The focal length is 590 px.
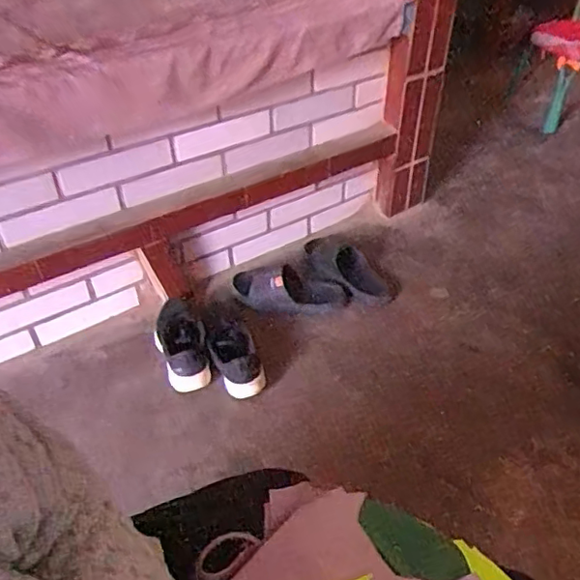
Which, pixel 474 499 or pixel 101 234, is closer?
pixel 474 499

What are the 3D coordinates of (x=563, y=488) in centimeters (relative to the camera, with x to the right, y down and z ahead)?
(48.9, 35.6, 104.8)

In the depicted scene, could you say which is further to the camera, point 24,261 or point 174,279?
point 174,279

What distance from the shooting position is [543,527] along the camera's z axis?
39.81 inches

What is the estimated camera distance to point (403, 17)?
1306mm

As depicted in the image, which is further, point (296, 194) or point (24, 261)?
point (296, 194)

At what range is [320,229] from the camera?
159.9 cm

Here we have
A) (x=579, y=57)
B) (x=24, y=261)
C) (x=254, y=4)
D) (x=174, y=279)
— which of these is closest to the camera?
(x=24, y=261)

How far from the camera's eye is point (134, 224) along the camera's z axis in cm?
122.7

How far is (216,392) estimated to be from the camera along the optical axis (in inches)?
47.70

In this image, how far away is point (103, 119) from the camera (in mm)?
1087

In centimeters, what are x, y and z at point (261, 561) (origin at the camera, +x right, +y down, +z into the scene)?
(-2.6, 24.7, 53.3)

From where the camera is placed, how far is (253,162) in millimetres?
1346

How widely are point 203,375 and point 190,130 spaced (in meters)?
0.51

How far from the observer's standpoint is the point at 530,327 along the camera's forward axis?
141.0 centimetres

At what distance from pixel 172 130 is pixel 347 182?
53.3cm

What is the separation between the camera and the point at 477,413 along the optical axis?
115.5 cm

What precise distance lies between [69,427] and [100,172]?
0.53 m

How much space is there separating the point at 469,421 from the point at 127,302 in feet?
2.58

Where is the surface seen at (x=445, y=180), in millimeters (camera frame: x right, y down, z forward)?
(458, -324, 1727)

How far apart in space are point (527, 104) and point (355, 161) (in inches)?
43.51

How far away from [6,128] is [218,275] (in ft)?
2.09

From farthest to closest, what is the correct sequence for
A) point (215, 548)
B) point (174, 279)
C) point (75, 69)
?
1. point (174, 279)
2. point (75, 69)
3. point (215, 548)
